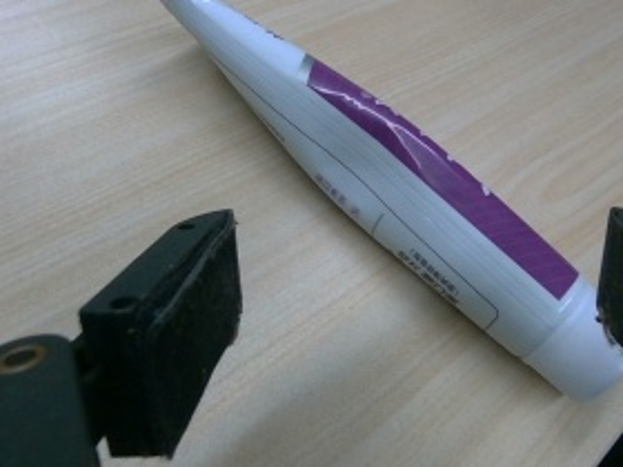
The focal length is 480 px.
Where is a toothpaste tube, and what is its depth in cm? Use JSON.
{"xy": [397, 183], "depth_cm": 14.1}
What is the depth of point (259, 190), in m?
0.166
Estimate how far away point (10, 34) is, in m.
0.189
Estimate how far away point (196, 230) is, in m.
0.087
